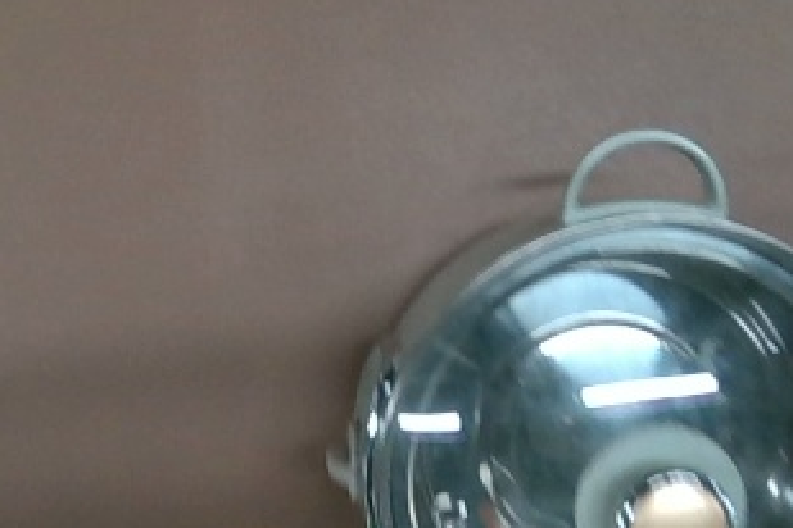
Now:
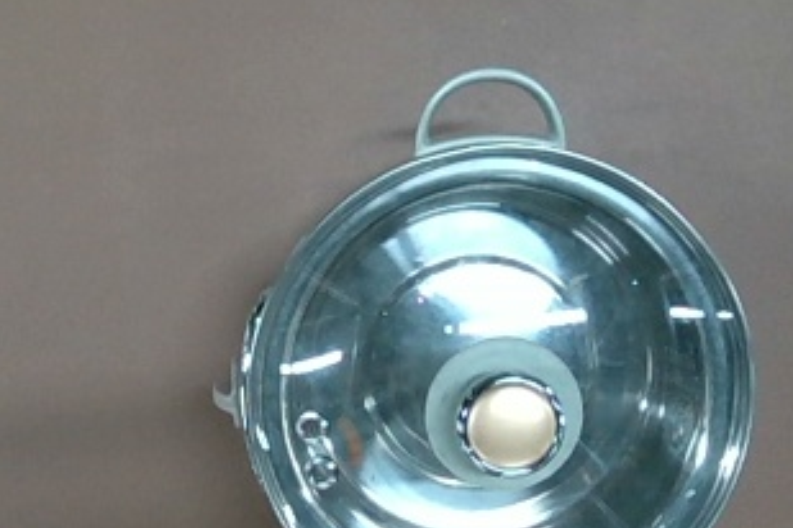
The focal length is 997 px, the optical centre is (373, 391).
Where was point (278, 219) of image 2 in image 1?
[388, 269]
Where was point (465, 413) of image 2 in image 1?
[627, 510]
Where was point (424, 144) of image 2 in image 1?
[574, 209]
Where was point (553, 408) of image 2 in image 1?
[722, 507]
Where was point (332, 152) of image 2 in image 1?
[449, 200]
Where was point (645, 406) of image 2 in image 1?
[784, 485]
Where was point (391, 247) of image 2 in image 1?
[516, 308]
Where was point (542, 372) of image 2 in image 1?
[706, 465]
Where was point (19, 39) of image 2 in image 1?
[120, 72]
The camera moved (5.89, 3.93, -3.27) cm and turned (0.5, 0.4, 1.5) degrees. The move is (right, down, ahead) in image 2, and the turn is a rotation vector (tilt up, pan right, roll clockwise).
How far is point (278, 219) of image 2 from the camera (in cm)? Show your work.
Same point in image 1: (388, 269)
Lens distortion: small
Without the rotation = (388, 269) rotated by (-0.5, -0.4, -1.5) degrees = (378, 278)
Parallax in x = 378 - 278 = 100 px
Pixels from centre = 378 - 373 = 5 px
Depth = (focal length * move right - pixels from centre * move ahead) / parallax = (997 * 5.89 - 5 * (-3.27)) / 100 = (5872.33 - (-16.35)) / 100 = 5888.68 / 100 = 58.9 cm
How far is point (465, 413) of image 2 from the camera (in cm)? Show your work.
Same point in image 1: (627, 510)
Lens distortion: small
Without the rotation = (627, 510) rotated by (-0.5, -0.4, -1.5) degrees = (623, 512)
Parallax in x = 623 - 465 = 158 px
Pixels from centre = 623 - 373 = 250 px
Depth = (focal length * move right - pixels from centre * move ahead) / parallax = (997 * 5.89 - 250 * (-3.27)) / 158 = (5872.33 - (-817.5)) / 158 = 6689.83 / 158 = 42.3 cm
